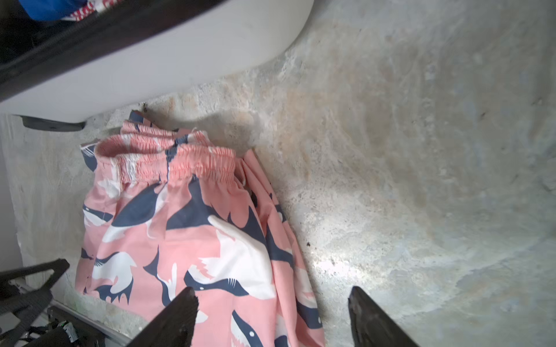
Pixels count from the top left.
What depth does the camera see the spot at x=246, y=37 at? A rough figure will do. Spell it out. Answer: one hundred eleven millimetres
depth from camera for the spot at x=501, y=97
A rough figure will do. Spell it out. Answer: one hundred fourteen millimetres
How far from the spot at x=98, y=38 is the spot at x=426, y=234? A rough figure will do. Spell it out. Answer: two hundred twenty-four millimetres
